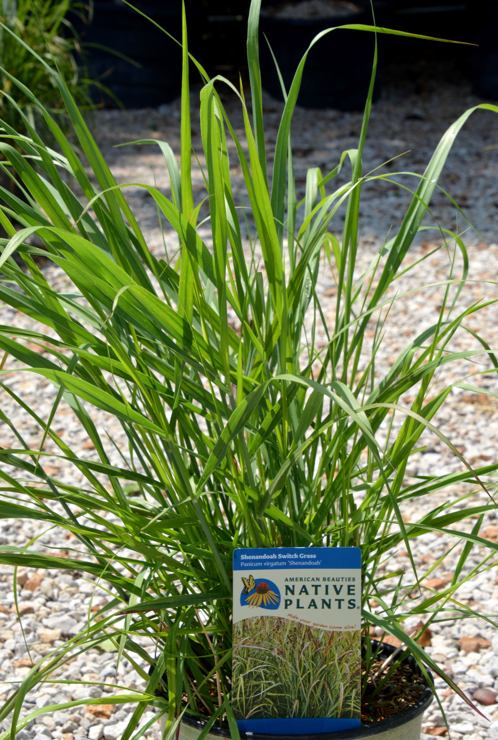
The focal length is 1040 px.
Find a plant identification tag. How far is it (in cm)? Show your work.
Location: (297, 639)
Opposite edges: (295, 734), (298, 547)
Size in pixels = sqrt((298 - 295)^2 + (734 - 547)^2) = 187 px
Actual size ≈ 14.8 cm
Depth = focal length * actual size / size in pixels = 1040 * 14.8 / 187 = 82.3 cm
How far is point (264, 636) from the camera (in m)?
0.82
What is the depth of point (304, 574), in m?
0.82
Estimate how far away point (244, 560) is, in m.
0.82
